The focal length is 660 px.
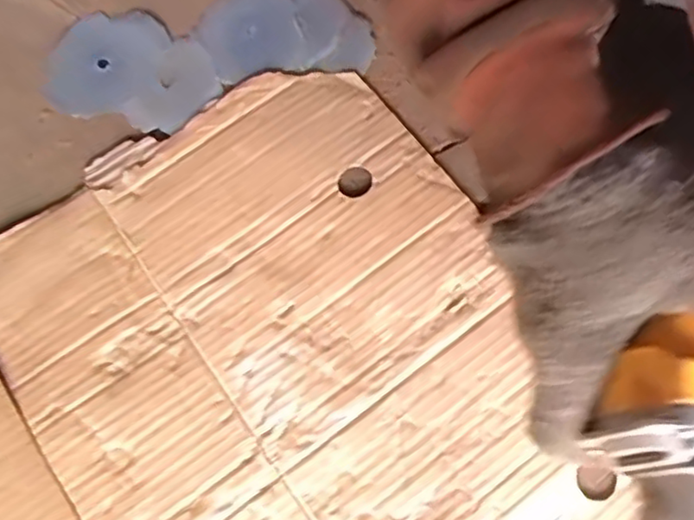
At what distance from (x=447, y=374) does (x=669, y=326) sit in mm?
211

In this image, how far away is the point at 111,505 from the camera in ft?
1.391

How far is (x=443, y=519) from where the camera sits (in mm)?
413

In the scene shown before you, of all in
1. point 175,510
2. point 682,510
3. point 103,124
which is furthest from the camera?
point 103,124

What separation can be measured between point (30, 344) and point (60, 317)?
0.025 m

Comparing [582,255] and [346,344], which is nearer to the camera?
[582,255]

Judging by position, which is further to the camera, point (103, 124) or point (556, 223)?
point (103, 124)

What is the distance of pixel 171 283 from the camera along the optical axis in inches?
18.57

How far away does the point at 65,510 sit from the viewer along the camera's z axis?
423mm

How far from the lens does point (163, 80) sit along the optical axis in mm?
525

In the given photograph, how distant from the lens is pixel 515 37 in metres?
0.240

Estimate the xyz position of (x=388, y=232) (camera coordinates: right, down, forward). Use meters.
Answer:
(0.030, -0.020, 0.471)

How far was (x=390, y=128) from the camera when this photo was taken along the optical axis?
49.7cm

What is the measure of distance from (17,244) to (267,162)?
0.601 feet

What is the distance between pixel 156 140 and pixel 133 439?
0.716 ft

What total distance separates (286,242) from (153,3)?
0.242m

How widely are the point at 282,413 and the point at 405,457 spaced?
0.283ft

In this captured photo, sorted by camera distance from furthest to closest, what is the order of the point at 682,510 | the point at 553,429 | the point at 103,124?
the point at 103,124 > the point at 553,429 > the point at 682,510

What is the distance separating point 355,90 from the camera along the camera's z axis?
50.9cm

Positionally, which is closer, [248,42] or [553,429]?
[553,429]

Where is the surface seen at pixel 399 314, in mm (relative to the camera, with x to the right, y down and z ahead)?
(37, 38, 453)

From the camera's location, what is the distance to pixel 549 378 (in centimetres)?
25.5

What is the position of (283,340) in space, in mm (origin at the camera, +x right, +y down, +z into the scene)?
(-43, 55, 455)
